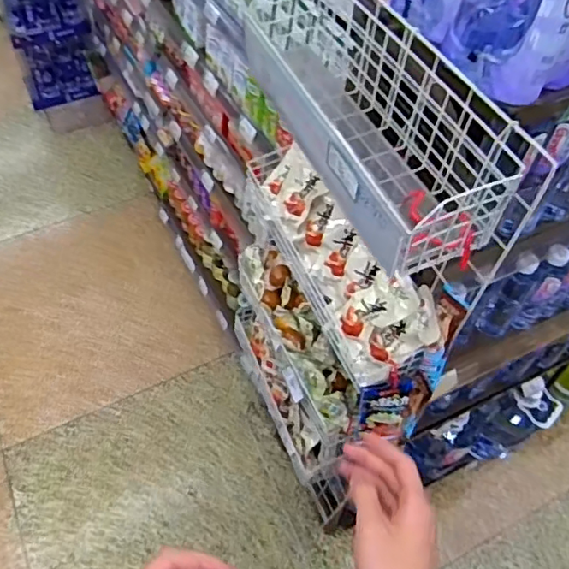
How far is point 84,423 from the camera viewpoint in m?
1.659

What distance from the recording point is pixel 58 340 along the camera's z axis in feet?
5.986

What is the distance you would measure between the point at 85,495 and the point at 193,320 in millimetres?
636

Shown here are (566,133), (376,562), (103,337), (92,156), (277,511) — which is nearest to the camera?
(376,562)

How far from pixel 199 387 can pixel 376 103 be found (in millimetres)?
1290

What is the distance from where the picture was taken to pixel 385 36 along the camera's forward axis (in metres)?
0.617

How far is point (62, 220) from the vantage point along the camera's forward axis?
2.119 meters

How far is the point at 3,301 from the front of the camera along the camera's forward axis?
1883mm

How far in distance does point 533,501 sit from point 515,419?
40.1 cm

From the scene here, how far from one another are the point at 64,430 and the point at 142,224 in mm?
818

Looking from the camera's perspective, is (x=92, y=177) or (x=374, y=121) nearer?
(x=374, y=121)

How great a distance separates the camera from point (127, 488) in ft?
5.229

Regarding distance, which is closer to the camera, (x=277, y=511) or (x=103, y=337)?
(x=277, y=511)

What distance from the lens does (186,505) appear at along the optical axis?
1.583 meters

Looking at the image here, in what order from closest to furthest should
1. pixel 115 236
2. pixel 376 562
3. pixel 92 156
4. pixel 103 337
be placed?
pixel 376 562, pixel 103 337, pixel 115 236, pixel 92 156

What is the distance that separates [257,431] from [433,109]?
131.3 centimetres

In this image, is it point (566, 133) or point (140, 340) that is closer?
point (566, 133)

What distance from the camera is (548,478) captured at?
1742mm

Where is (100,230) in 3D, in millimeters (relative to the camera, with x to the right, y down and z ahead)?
(-710, -208, 2104)

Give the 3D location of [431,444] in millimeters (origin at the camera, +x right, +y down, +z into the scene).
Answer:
(361, 395, 1478)

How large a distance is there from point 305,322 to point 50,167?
170.4 cm

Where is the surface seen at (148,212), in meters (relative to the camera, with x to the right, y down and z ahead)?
(-0.533, -0.281, 2.145)

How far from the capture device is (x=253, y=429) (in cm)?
172.0
